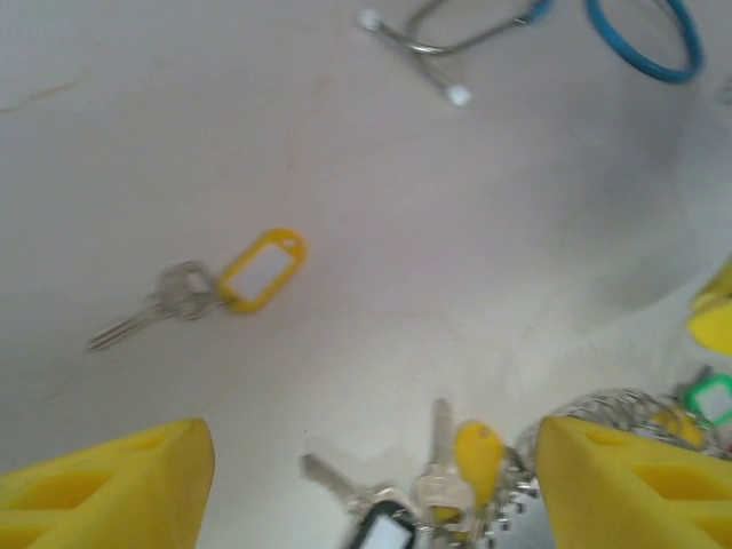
What is the position of the yellow tag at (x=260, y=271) expressed in the camera frame? Axes: x right, y down, z forward. Answer in cm.
(-4.8, -0.1, 20.3)
Give me the position of the silver key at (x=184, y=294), taking the gripper's closed fingertip point as the reference, in cm along the camera axes (x right, y down, z forward).
(-7.9, -2.6, 9.8)
If the gripper had to move its fingertip point to the blue stethoscope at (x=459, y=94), what x, y, z displacement in cm along the camera axes (x right, y down, z forward) would that be?
(5.6, -14.6, 18.3)
